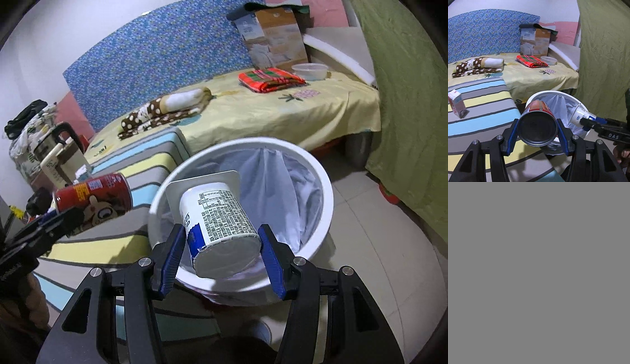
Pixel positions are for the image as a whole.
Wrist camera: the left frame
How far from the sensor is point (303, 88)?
0.63 metres

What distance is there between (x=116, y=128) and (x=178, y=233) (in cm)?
134.0

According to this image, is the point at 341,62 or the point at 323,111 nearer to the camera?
the point at 323,111

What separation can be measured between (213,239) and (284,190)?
219 millimetres

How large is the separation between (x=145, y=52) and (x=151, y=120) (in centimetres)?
84.2

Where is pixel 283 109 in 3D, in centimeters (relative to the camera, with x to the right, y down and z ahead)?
(22.1, -26.3, 52.5)

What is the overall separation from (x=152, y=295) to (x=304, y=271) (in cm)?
7.0

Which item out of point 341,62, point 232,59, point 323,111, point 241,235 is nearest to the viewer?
point 241,235

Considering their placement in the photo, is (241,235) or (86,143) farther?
(86,143)

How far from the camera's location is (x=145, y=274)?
67 millimetres

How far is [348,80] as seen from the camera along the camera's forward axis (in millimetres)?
571

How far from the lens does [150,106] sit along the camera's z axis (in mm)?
738

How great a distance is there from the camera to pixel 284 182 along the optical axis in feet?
0.89

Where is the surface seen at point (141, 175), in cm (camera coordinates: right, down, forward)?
(-15.8, -2.1, 32.9)

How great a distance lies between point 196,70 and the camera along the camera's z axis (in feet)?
3.92

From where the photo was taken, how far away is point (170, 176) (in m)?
0.28

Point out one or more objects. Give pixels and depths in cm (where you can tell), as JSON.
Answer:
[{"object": "yogurt cup", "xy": [218, 221], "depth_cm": 10.2}, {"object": "white bin", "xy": [322, 179], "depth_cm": 18.0}, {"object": "kettle", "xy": [45, 145]}]

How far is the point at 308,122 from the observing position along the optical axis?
524 millimetres
